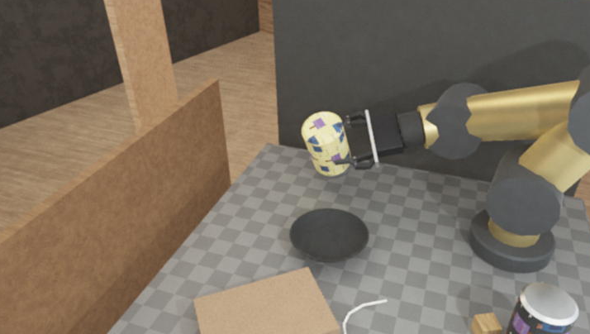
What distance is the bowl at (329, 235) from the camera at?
Approx. 823mm.
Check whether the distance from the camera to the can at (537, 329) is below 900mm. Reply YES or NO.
YES.
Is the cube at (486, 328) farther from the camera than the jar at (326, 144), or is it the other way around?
The jar.
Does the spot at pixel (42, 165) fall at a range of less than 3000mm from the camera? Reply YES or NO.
YES.
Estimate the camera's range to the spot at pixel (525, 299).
Approx. 541mm.
